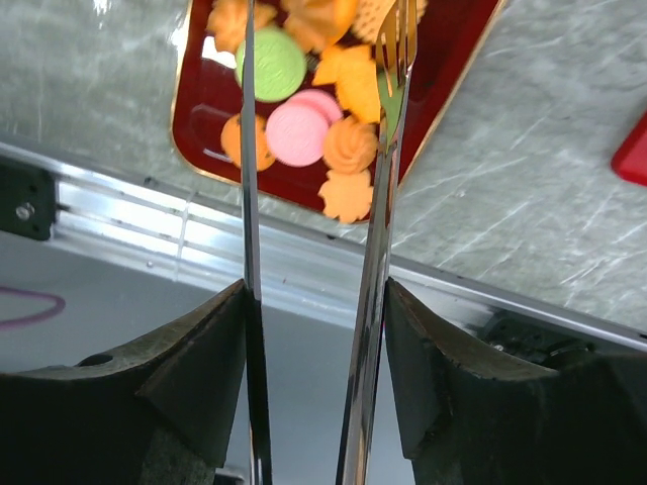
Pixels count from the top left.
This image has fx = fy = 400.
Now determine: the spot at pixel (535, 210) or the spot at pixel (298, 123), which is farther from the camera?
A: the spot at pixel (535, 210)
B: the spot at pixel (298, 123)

A

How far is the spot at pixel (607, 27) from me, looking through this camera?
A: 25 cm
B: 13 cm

A

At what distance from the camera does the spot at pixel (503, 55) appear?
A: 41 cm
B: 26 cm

B

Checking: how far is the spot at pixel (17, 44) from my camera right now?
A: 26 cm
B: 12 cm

A

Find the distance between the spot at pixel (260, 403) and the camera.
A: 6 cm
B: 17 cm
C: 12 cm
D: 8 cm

C

